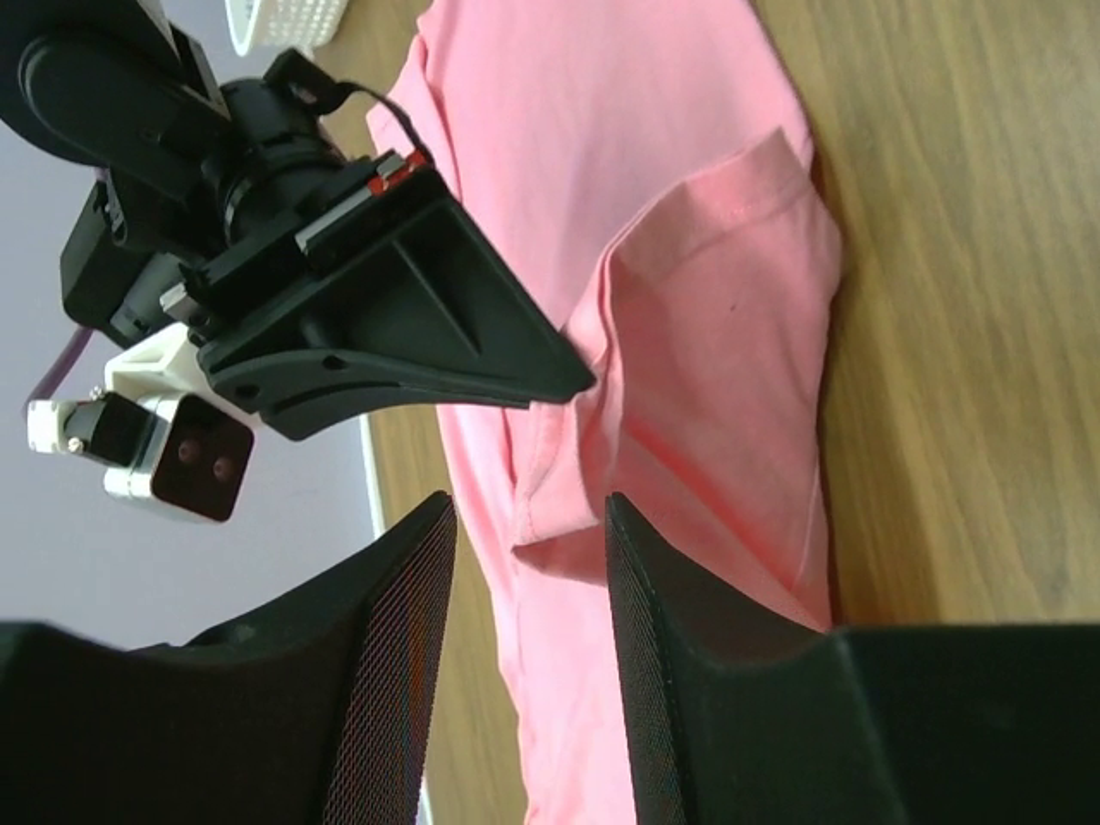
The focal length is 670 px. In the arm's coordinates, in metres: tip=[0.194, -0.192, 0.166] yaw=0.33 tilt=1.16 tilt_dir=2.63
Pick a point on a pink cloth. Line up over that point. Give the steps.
Pink cloth: pixel (621, 141)
Where the gripper would land: (905, 434)
Offset right in the image ~ -0.149 m
Offset up in the image ~ 0.128 m
Image right, in the arm's axes = (cos(yaw), sin(yaw)) = (cos(0.33), sin(0.33)) = (0.946, 0.324)
Image up, in the arm's axes = (-sin(yaw), cos(yaw)) = (-0.324, 0.946)
Move = offset right * image right + offset up * image up = -0.149 * (0.946, 0.324) + 0.128 * (-0.324, 0.946) = (-0.182, 0.073) m
New position = tip + move = (0.194, -0.192) + (-0.182, 0.073) = (0.012, -0.119) m
Length of the move = sqrt((-0.182)**2 + 0.073**2) = 0.196 m
Lined up before the move (within 0.02 m)? 0.196 >= 0.02, so no
